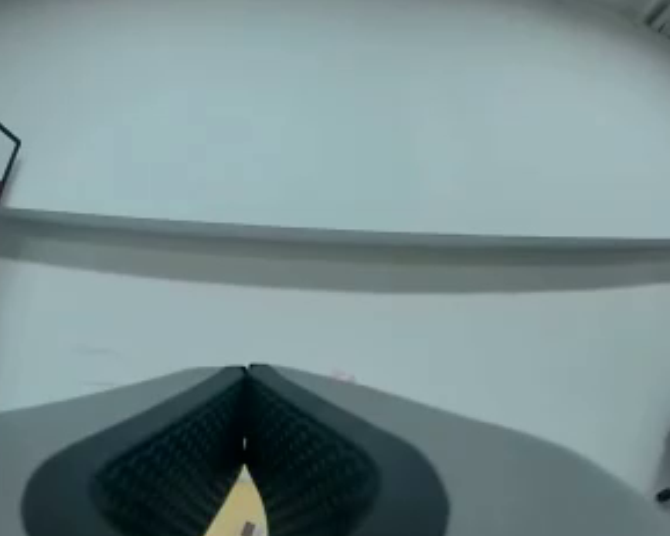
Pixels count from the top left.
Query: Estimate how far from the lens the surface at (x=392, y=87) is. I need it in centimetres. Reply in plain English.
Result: The camera is 119.9 cm from the surface at (x=392, y=87).
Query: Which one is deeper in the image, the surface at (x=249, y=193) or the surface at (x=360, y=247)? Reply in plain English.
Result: It's the surface at (x=360, y=247).
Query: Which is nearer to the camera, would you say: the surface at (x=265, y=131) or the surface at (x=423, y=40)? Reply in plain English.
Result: The surface at (x=265, y=131) is nearer the lens.
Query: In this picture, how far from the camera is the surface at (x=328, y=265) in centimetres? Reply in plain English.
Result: It's about 115.7 cm away.
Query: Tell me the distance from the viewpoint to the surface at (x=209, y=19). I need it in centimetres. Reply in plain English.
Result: The surface at (x=209, y=19) sits about 115.3 cm away.
